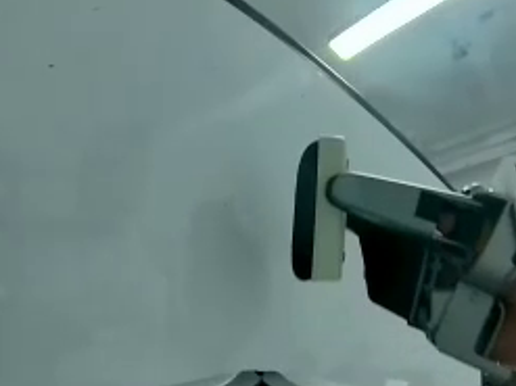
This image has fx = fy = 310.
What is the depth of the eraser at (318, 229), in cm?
22.6
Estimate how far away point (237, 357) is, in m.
0.254
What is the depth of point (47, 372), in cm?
16.4
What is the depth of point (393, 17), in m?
1.459
